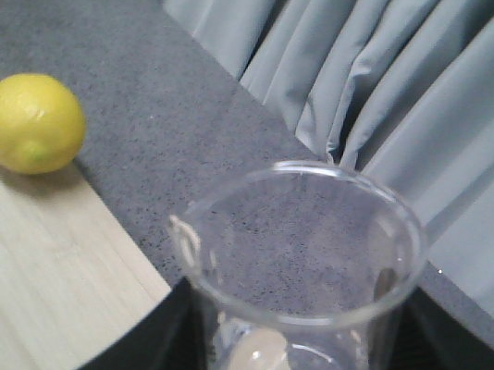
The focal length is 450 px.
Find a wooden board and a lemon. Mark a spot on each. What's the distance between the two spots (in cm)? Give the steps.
Wooden board: pixel (79, 282), depth: about 29.4 cm
Lemon: pixel (42, 116), depth: about 29.7 cm
Gap across the image: about 11.0 cm
Depth gap = 29.7 - 29.4 = 0.3 cm
Distance = sqrt(gap across the image^2 + depth gap^2) = sqrt(11.0^2 + 0.3^2) = 11.0 cm
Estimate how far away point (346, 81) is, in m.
0.547
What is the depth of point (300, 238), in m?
0.106
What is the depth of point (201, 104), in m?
0.564
